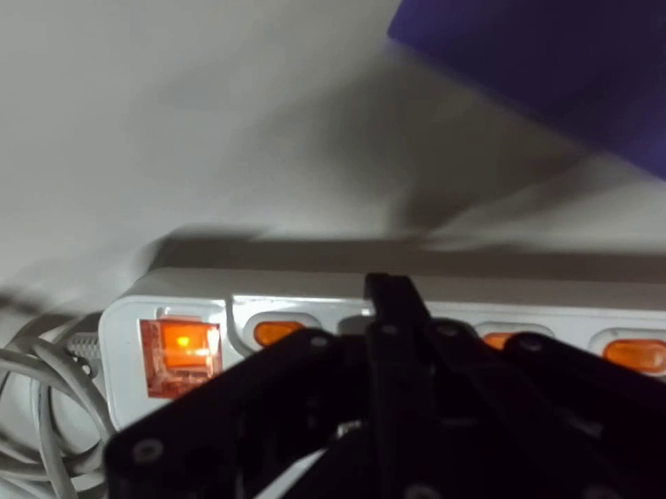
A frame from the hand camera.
**How far does the camera sit from the large lit orange switch seen at (181, 351)? Reply in plain English.**
I'd say 19.9 centimeters.

**How far back from the lens is point (80, 220)? Reply in plain English.**
It's about 23.0 centimeters away.

**What's the depth to point (379, 59)? Reply in plain English.**
I'd say 20.2 centimeters.

**Find the distance between point (172, 154) and point (473, 281). Reply in plain English.**
Around 13.8 centimeters, point to point.

**In this picture, how far from the camera is point (561, 122)? Reply in plain English.**
Roughly 20.4 centimeters from the viewpoint.

**I want to know how far point (172, 154) is from the camera. Reply in plain English.**
21.8 centimeters or so.

